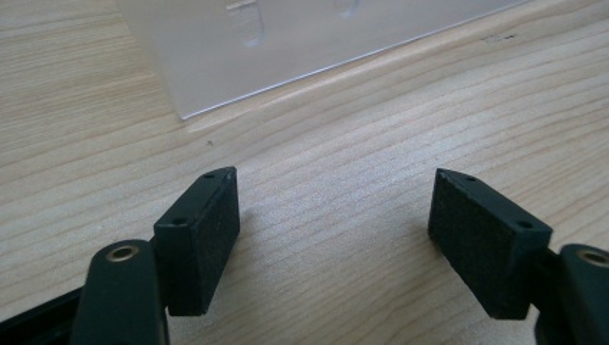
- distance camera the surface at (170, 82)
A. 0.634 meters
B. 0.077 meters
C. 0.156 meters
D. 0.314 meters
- C
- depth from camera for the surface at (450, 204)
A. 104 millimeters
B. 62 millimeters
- A
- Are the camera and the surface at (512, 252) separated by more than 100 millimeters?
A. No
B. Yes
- A
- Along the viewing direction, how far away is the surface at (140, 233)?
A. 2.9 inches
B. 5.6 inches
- B
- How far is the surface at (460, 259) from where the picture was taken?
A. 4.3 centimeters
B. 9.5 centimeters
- B
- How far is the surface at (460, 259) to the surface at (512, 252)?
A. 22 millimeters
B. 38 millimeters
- A
